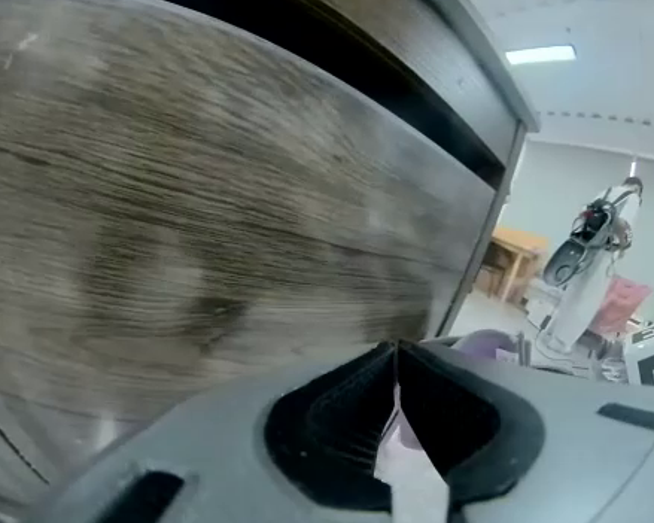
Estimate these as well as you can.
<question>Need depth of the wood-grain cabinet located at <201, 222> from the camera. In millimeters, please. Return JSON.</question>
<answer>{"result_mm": 86}</answer>
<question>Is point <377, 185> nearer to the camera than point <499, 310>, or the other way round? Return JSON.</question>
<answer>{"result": "point <377, 185>"}</answer>
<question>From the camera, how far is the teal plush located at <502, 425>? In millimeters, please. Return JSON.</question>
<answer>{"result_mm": null}</answer>
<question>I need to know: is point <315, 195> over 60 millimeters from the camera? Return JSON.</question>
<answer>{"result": true}</answer>
